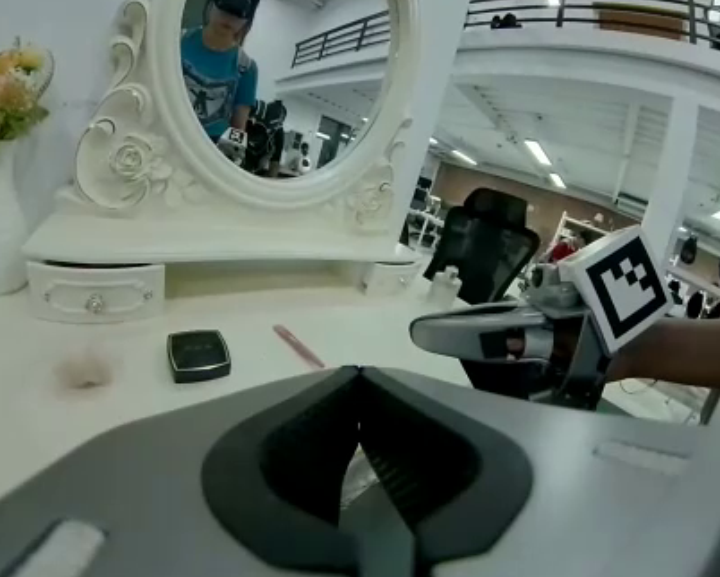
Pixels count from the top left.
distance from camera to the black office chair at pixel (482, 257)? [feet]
4.3 ft.
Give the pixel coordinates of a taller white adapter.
Not visible.
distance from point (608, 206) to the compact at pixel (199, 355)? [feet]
20.4 ft.
